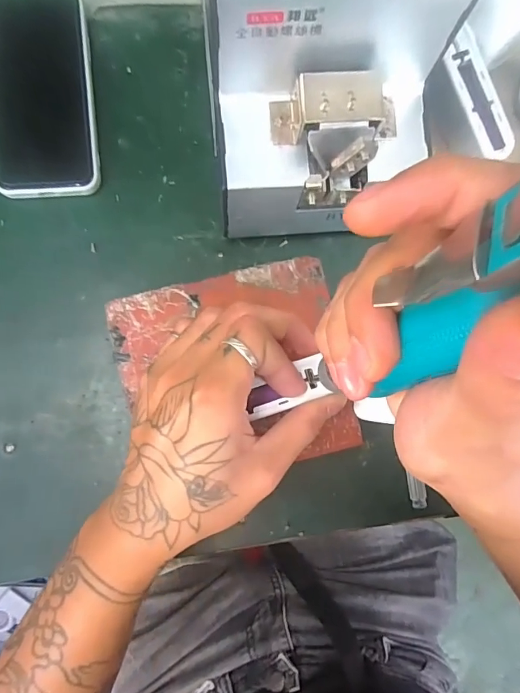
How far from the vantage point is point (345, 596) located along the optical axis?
433mm

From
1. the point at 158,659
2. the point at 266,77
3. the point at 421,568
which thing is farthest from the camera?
the point at 421,568

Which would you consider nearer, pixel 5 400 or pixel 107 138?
pixel 5 400

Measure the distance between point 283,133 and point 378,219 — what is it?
0.564ft

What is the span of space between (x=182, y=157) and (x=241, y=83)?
9.4 cm

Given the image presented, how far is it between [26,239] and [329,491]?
0.944 feet

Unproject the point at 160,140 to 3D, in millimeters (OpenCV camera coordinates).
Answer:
(-75, -152, 353)

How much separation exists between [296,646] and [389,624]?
0.105m

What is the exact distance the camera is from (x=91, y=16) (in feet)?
1.172

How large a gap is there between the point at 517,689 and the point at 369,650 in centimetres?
96.0

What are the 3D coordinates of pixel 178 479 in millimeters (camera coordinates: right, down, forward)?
(-40, 65, 209)

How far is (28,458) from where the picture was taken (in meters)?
0.310

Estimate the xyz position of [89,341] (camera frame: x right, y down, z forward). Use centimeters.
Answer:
(-12.5, -0.2, 32.8)

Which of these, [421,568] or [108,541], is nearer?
[108,541]

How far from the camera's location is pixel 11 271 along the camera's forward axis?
0.330 meters

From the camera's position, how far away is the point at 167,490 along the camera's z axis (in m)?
0.212

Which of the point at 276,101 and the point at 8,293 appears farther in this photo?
the point at 8,293

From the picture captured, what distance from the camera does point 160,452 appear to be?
0.696 ft

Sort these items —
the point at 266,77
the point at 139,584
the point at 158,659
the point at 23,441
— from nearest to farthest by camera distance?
1. the point at 139,584
2. the point at 266,77
3. the point at 23,441
4. the point at 158,659

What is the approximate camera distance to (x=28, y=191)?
0.331 m

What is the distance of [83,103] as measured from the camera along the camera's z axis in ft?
1.110

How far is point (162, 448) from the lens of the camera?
0.211m

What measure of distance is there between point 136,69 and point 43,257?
159mm
